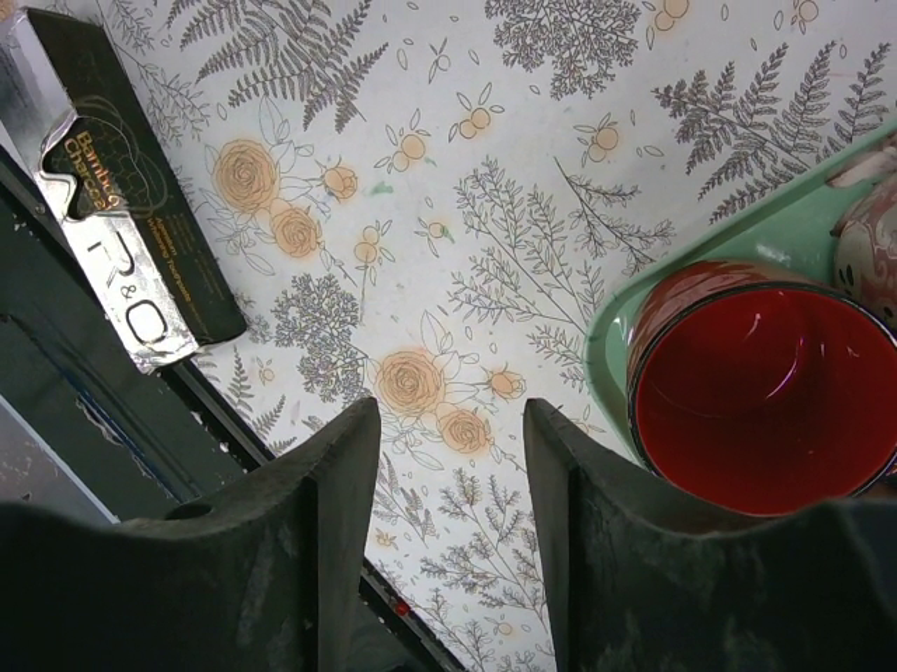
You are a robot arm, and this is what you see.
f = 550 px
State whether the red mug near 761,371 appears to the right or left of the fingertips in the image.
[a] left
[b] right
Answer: [b] right
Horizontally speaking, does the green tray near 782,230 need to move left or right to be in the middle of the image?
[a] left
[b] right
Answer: [a] left
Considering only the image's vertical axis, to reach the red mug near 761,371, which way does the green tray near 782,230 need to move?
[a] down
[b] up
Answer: [a] down
